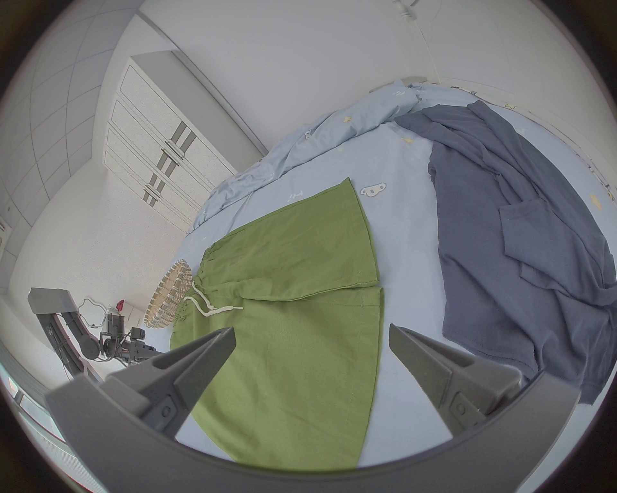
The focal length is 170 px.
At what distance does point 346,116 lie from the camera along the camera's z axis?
509 mm

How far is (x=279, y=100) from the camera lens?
1.169 metres

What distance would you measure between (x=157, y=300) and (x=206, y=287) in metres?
0.415

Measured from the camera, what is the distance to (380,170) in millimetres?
320

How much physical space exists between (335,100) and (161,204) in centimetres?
225.4

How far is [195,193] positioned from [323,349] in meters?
1.897

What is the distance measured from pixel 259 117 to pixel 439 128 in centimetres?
160.8

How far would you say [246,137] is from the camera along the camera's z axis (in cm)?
144.2

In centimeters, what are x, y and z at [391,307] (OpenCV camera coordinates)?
(9.3, 6.8, 16.8)

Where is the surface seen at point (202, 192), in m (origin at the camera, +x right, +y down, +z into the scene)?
(-1.070, -0.554, 1.479)

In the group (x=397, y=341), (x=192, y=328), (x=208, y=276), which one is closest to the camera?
(x=397, y=341)

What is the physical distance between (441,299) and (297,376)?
0.184m

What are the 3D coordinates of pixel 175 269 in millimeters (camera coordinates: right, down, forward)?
(-543, 91, 567)

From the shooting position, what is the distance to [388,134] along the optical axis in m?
0.390

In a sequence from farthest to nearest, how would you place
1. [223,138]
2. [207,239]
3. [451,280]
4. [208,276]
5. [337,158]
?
[223,138]
[207,239]
[337,158]
[208,276]
[451,280]

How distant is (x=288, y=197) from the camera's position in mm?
475

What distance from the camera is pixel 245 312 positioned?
26.8 centimetres

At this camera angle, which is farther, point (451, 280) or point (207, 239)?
point (207, 239)

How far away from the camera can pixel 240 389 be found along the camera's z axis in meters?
0.186

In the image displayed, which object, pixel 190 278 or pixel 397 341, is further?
pixel 190 278

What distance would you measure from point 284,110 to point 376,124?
1.225 metres

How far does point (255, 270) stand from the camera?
0.303 metres

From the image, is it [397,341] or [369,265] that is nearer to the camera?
[397,341]
